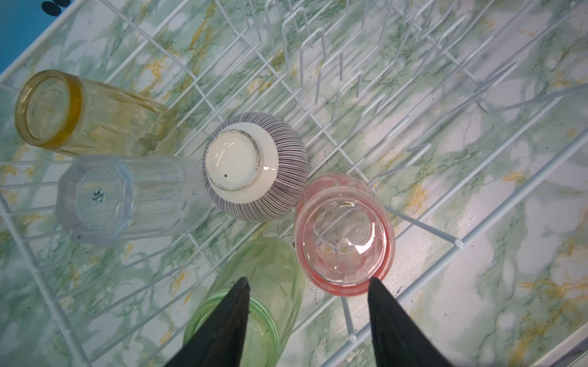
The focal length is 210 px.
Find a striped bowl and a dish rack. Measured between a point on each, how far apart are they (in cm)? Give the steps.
Striped bowl: pixel (254, 159), depth ≈ 17.3 cm
Dish rack: pixel (303, 38), depth ≈ 26.7 cm
Difference in the image plane ≈ 15.5 cm
Depth difference = 26.7 - 17.3 = 9.4 cm
Total distance = √(difference in the image plane² + depth difference²) = √(15.5² + 9.4²) = 18.1 cm
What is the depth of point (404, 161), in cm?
23.7
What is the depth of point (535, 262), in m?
0.211
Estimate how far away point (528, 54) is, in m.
0.228
